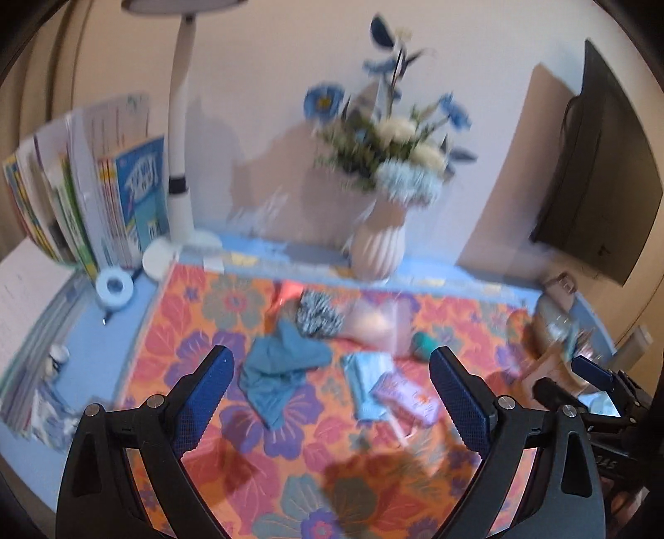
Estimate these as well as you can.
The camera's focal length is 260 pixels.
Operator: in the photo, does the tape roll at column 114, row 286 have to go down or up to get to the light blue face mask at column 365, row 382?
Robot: down
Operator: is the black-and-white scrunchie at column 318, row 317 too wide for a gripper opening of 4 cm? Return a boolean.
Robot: true
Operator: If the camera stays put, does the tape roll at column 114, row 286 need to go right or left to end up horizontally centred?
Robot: right
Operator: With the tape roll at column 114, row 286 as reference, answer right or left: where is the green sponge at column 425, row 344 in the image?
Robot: right
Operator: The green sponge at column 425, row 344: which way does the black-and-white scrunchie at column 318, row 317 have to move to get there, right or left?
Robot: right
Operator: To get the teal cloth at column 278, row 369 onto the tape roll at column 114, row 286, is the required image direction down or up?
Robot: up
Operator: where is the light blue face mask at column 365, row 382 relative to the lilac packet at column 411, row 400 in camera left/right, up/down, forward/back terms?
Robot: left: 5.1 cm, up: 1.8 cm, forward: 2.3 cm
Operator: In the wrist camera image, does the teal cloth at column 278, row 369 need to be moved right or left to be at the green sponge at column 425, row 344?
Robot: right
